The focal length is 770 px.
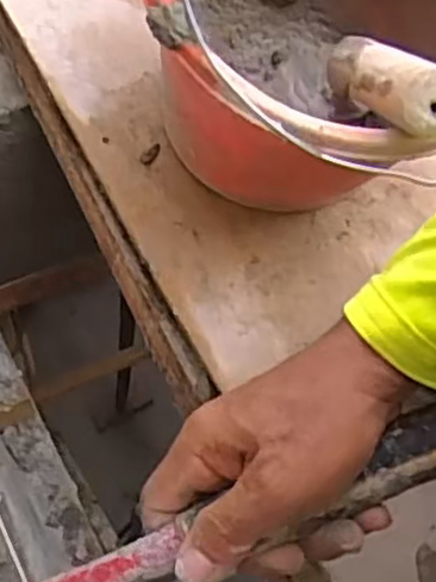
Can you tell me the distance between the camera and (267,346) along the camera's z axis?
0.495m

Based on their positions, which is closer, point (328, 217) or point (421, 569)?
point (421, 569)

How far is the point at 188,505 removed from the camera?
1.193 ft

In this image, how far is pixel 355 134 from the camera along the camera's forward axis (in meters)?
0.386

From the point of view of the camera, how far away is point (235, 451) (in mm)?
342

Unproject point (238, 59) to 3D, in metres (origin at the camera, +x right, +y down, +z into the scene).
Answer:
(0.016, -0.178, 0.584)

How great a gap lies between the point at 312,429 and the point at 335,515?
0.052 meters

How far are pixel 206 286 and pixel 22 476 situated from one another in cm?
51.0

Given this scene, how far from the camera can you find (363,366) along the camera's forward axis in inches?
13.38

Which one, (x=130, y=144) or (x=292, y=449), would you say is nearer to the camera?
(x=292, y=449)

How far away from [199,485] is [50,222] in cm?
58.6

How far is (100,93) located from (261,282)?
0.622 feet

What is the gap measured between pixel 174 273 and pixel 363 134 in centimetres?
17.2

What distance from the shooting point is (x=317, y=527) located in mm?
356

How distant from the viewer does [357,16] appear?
0.554m

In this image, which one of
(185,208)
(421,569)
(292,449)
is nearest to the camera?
(292,449)

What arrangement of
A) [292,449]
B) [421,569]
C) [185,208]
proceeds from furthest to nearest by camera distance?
[185,208] > [421,569] > [292,449]

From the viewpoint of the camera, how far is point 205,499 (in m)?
0.365

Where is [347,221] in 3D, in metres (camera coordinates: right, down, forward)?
(0.089, -0.049, 0.548)

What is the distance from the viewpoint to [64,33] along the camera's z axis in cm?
58.5

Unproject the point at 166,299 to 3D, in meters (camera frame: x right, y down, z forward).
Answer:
(-0.034, 0.005, 0.507)

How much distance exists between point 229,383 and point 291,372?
0.138 m
